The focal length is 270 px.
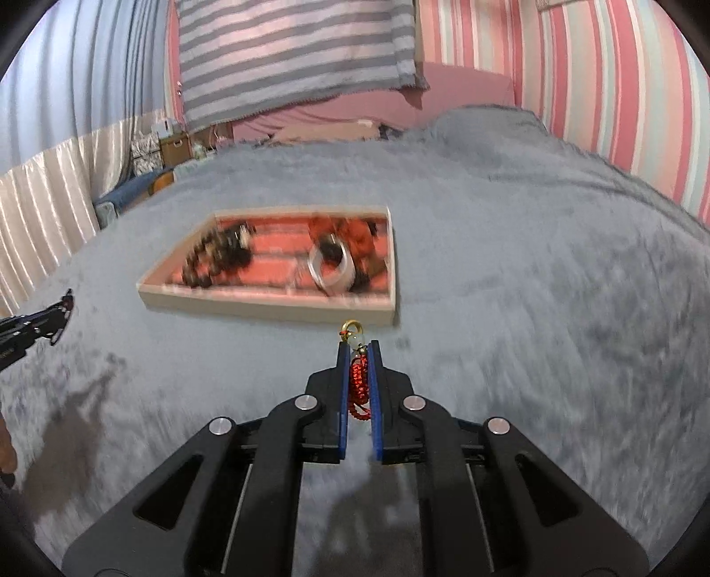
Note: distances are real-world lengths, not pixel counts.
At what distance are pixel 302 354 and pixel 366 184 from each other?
0.534m

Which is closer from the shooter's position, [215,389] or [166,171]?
[215,389]

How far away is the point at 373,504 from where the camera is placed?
5.32 inches

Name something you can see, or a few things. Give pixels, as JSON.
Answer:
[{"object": "red charm", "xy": [360, 382]}]

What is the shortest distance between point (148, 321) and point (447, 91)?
76.24 inches

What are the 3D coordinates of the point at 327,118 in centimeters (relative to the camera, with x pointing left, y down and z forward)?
(18.1, -107.9, 157.3)

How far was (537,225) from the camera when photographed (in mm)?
390

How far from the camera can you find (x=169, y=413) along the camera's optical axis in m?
0.180

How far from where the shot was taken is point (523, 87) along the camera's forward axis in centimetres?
122.9

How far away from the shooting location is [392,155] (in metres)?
0.981

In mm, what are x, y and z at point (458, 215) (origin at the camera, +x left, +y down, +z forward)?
(-198, -129, 492)

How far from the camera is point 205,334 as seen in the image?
263 millimetres

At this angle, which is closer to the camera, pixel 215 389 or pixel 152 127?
pixel 215 389

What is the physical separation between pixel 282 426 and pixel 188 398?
0.649ft

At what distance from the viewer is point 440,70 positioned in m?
1.349

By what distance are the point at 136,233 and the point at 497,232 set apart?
81.2 cm

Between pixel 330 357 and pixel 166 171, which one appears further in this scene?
pixel 166 171

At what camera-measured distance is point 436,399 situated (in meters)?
0.198
